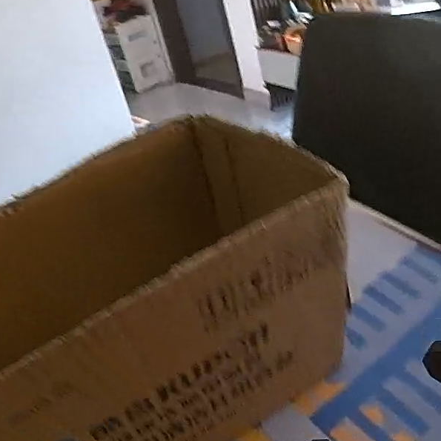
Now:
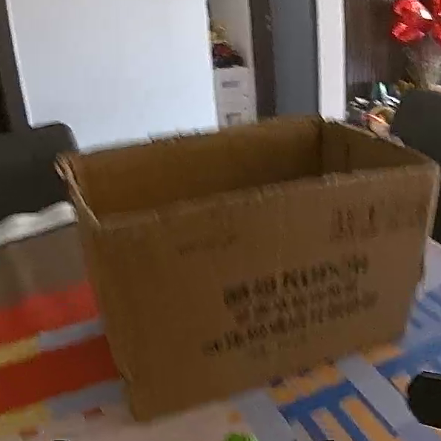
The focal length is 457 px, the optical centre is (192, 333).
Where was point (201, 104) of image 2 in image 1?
[101, 75]
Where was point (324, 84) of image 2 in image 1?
[231, 14]
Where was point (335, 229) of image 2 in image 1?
[207, 319]
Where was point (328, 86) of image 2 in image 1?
[236, 16]
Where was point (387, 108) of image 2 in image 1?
[301, 27]
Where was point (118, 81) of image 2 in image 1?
[7, 76]
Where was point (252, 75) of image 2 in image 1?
[156, 21]
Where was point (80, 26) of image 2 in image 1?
out of view
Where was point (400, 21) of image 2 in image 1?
out of view
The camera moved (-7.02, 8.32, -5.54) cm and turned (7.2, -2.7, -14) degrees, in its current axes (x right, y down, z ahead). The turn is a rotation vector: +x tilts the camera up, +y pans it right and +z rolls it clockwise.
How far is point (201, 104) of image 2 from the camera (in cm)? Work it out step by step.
In image 1: (101, 75)
Lens distortion: too large to triangulate
Depth by eye ≈ 135.5 cm
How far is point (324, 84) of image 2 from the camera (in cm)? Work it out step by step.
In image 1: (231, 14)
Lens distortion: too large to triangulate
Depth by eye ≈ 238.1 cm
